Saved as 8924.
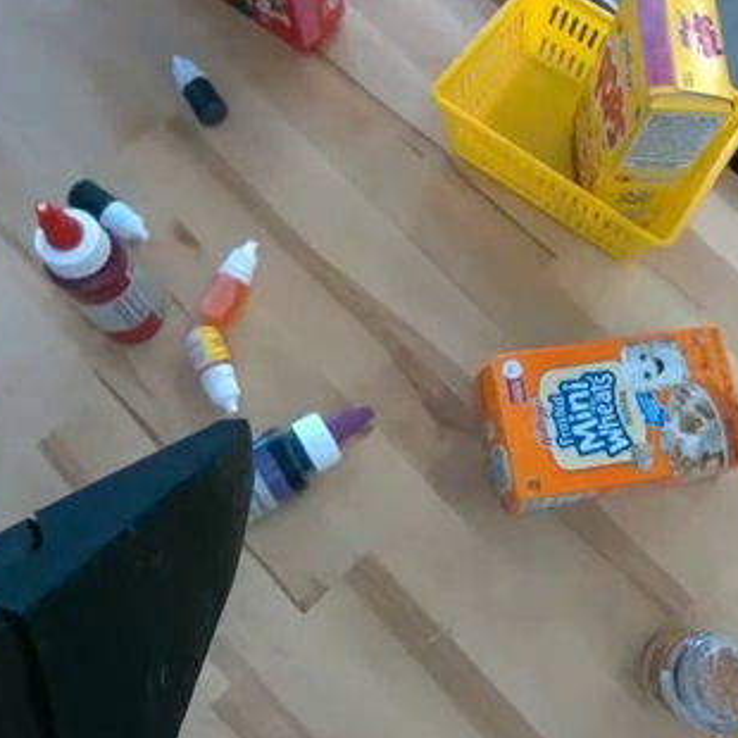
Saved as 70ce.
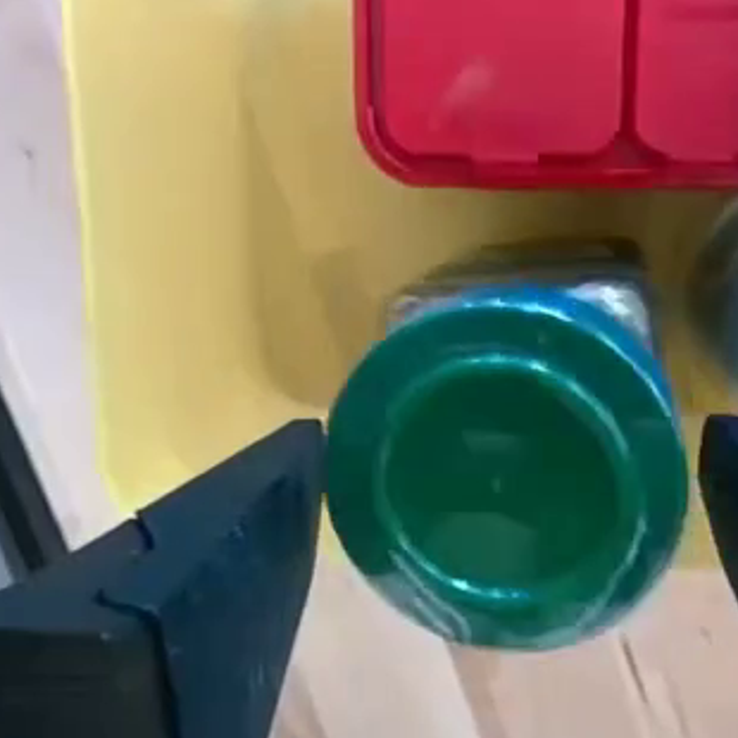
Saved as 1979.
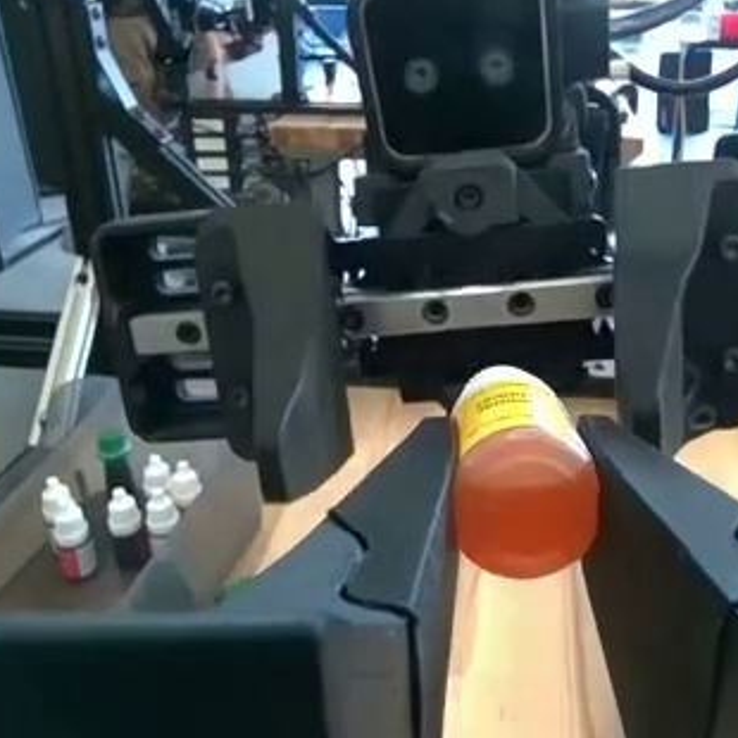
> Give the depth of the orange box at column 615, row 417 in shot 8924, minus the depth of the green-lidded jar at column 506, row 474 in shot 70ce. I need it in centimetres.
28.1 cm
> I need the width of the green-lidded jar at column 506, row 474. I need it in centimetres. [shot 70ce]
4.5 cm
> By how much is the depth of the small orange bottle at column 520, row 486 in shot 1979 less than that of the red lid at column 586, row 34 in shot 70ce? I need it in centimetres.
2.2 cm
